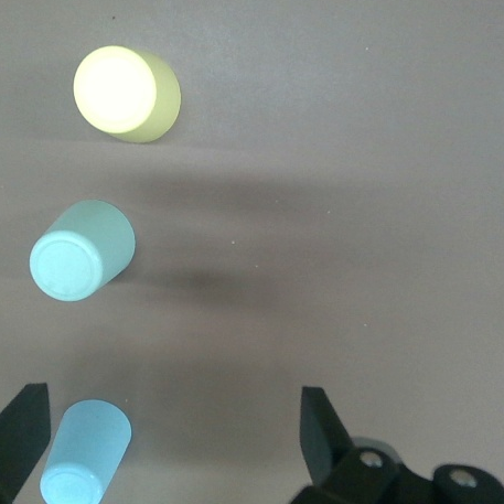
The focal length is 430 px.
When the yellow cup seen at x=125, y=87 is dragged toward the photo's centre, which side of it trails, left or right?
Left.
Want the yellow cup seen at x=125, y=87 farther from the image centre? Push it from which side, right or left?
Right.
Trimming the image from the bottom edge upward, which of the light blue cup seen at x=86, y=247 or the yellow cup seen at x=125, y=87 stays visible longer?
The yellow cup.
In the picture, is moving to the light blue cup seen at x=86, y=247 from the centre a move away from or towards the left edge?
Towards.
Which way should I slide the picture under the crop box to centre the light blue cup seen at x=86, y=247, left or right?
Right.
